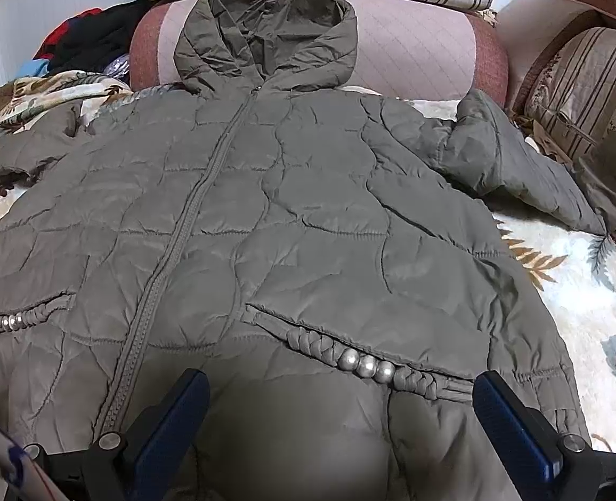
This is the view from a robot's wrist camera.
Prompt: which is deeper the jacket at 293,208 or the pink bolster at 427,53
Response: the pink bolster

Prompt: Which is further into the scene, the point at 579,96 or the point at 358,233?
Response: the point at 579,96

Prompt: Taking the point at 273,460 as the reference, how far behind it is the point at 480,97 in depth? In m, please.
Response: 0.215 metres

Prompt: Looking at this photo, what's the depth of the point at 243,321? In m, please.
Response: 0.167 metres

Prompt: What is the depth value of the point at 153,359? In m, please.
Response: 0.152 metres

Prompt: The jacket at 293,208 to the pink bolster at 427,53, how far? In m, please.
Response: 0.487 metres

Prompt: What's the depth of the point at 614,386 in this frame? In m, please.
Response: 0.160 metres

